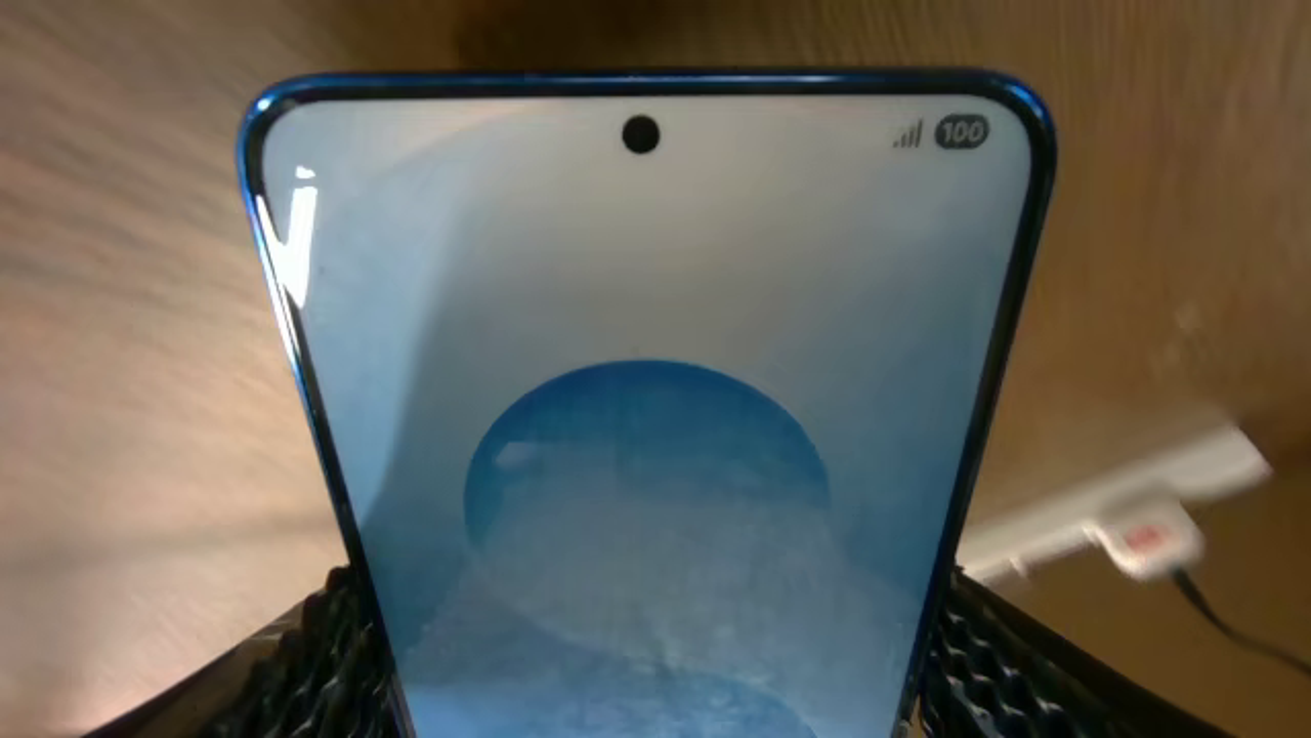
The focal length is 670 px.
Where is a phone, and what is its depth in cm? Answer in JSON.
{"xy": [648, 285], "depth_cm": 6.7}
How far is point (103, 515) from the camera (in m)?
0.147
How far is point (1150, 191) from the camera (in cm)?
15.5
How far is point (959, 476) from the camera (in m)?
0.076
